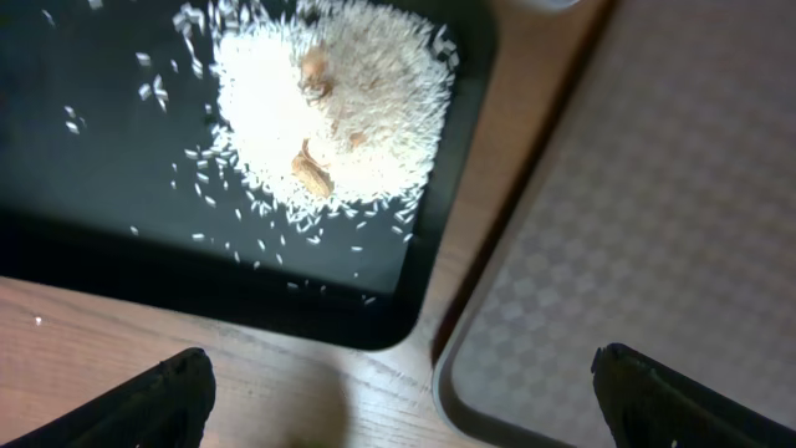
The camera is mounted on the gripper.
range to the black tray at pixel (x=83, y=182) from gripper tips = 22.8 centimetres.
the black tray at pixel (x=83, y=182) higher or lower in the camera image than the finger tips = Higher.
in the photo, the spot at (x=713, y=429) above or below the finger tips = Below.
